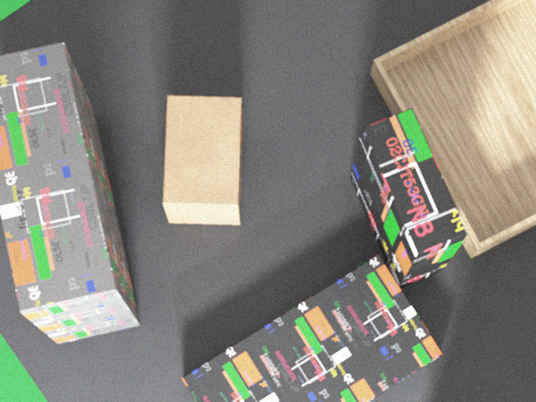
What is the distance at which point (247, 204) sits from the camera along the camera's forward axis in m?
1.386

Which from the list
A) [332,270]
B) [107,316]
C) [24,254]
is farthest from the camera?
[332,270]

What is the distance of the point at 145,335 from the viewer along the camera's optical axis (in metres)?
1.368

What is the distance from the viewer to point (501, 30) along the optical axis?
1408 millimetres

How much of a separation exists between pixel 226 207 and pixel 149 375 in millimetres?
155

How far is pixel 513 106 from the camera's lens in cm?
139.7

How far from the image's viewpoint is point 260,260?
1378mm

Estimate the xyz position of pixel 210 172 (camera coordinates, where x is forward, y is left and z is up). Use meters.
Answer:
(1.303, 0.042, 0.021)

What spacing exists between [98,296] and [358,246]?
283 mm

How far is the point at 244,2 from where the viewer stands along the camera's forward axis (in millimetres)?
1416

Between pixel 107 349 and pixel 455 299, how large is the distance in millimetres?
273

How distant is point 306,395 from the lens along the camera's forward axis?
4.346 feet

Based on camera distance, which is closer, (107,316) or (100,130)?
(107,316)

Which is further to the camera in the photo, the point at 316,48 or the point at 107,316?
the point at 316,48

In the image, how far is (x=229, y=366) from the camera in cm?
132.9

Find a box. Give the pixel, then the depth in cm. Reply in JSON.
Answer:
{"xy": [325, 347], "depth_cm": 133.1}

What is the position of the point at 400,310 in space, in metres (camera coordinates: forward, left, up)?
(1.336, -0.101, -0.083)

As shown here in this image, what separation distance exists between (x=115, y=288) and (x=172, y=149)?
0.177 meters
